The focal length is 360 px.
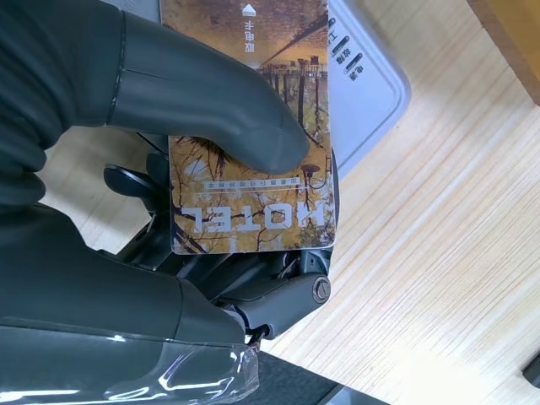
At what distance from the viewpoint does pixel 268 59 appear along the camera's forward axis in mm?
125

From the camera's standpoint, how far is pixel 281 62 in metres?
0.12

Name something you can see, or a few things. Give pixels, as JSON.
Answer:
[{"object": "grey card reader", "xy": [366, 89]}]

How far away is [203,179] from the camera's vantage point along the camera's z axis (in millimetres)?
126

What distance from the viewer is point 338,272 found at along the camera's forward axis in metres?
0.23

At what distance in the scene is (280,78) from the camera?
126mm

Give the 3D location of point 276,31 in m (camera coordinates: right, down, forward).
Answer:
(0.002, -0.058, 0.123)

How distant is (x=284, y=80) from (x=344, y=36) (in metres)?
0.06

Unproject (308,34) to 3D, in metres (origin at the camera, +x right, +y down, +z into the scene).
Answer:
(0.013, -0.057, 0.124)

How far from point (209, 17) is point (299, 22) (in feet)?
0.10

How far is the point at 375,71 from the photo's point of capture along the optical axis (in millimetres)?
176

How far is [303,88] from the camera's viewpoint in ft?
0.41

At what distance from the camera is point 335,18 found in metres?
0.16
